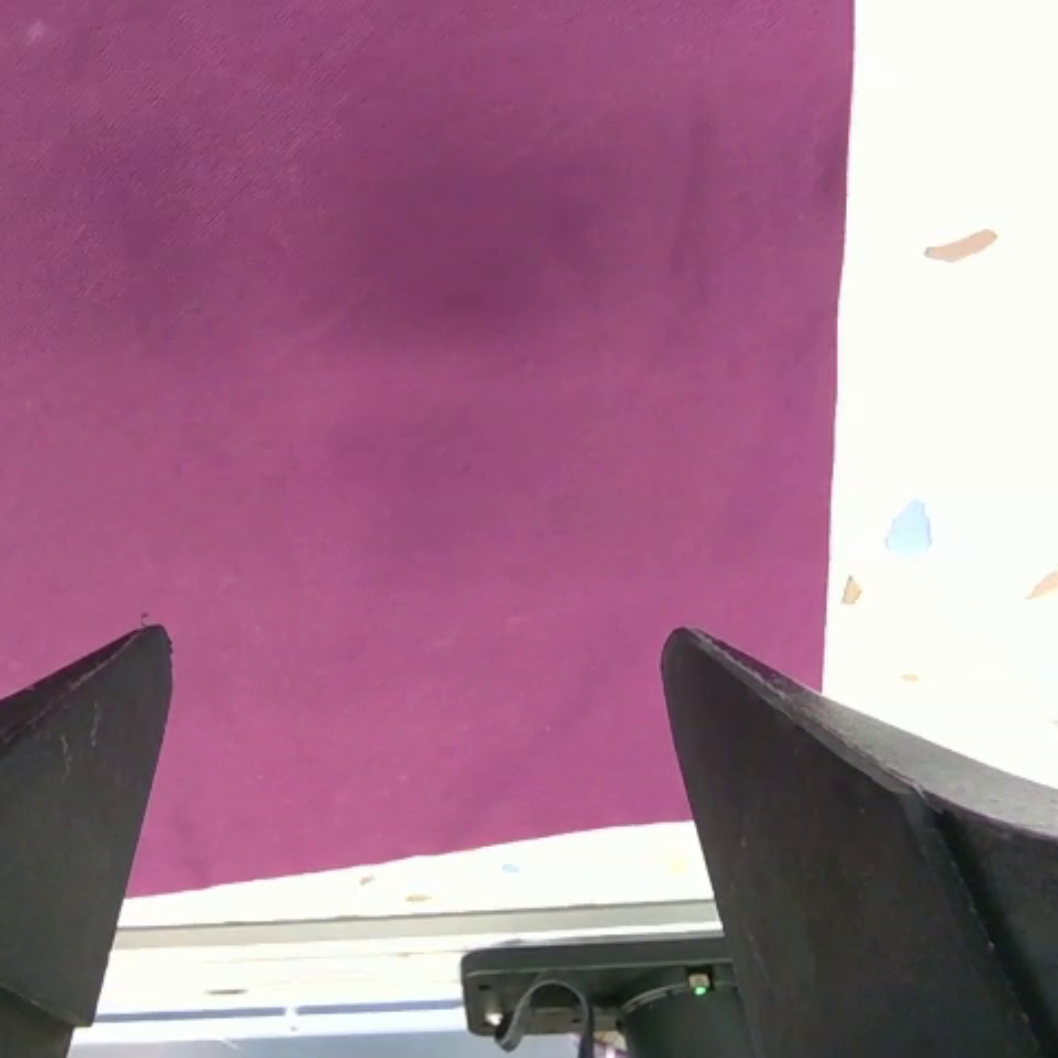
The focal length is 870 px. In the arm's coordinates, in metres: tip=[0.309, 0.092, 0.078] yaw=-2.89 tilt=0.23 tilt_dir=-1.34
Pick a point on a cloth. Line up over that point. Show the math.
Cloth: pixel (373, 347)
Going straight down, the gripper lands at: (416, 445)
Offset right in the image ≈ -0.009 m
Offset up in the image ≈ 0.025 m
Image right, in the arm's axes = (cos(yaw), sin(yaw)) = (cos(-2.89), sin(-2.89)) = (-0.969, -0.249)
Image up, in the arm's axes = (-sin(yaw), cos(yaw)) = (0.249, -0.969)
Move = offset right × image right + offset up × image up = -0.009 × (-0.969, -0.249) + 0.025 × (0.249, -0.969) = (0.015, -0.022) m
New position = tip + move = (0.309, 0.092) + (0.015, -0.022) = (0.324, 0.070) m
Distance to move = √(0.015² + (-0.022)²) = 0.027 m
Already lined up (within 0.02 m)? 0.027 ≥ 0.02, so no
